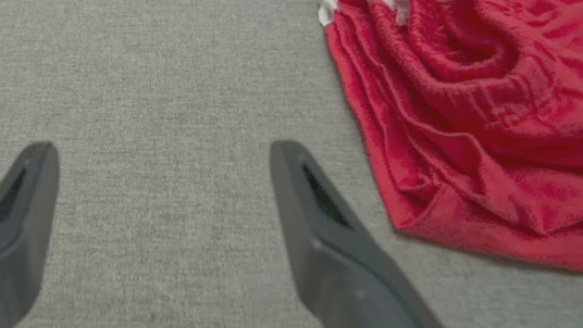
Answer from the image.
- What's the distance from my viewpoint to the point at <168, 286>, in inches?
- Approximately 6.2 in
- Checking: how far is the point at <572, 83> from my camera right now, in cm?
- Approximately 18.2 cm
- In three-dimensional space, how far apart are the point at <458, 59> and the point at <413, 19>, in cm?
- Approximately 2.6 cm
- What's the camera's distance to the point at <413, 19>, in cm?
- Approximately 22.4 cm
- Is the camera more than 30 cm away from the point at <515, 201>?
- No
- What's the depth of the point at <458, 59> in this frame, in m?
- Approximately 0.212 m
